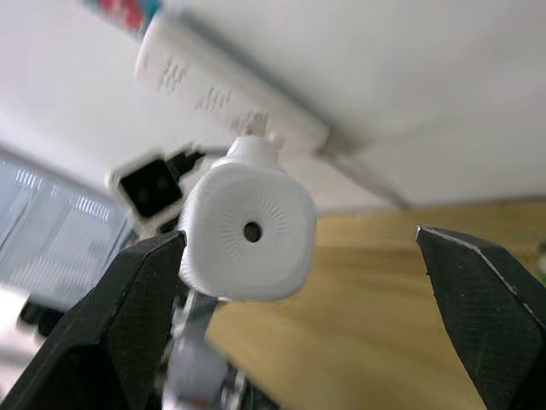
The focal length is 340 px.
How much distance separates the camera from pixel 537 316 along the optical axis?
0.058 metres

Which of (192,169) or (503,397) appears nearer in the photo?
(503,397)

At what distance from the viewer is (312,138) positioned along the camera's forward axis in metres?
0.327

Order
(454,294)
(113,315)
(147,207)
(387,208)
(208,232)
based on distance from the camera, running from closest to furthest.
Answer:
(113,315), (454,294), (208,232), (147,207), (387,208)

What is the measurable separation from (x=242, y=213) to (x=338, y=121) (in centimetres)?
23.2

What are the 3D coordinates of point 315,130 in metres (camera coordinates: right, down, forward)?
(0.041, -0.071, 0.322)

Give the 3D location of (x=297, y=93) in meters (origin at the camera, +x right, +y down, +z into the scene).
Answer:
(0.024, -0.107, 0.324)

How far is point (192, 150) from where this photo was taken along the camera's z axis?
0.873 feet

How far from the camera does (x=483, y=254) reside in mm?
73

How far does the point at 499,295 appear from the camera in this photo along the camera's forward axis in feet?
0.218

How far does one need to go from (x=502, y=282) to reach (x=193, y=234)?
0.334ft

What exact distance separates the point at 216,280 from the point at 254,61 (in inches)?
9.15

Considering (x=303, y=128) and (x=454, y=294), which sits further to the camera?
(x=303, y=128)

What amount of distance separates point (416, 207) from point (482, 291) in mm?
393

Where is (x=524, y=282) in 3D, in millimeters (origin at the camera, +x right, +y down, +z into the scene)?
(50, 15, 65)

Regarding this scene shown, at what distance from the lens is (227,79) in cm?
28.7

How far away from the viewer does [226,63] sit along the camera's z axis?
284 millimetres

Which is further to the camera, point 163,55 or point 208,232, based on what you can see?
point 163,55

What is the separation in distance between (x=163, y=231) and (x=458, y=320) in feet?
0.717

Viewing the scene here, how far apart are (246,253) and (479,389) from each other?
0.293ft

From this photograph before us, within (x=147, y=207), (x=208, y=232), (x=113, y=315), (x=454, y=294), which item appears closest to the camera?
(x=113, y=315)

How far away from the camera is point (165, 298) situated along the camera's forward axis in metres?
0.083

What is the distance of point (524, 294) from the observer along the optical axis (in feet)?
0.204
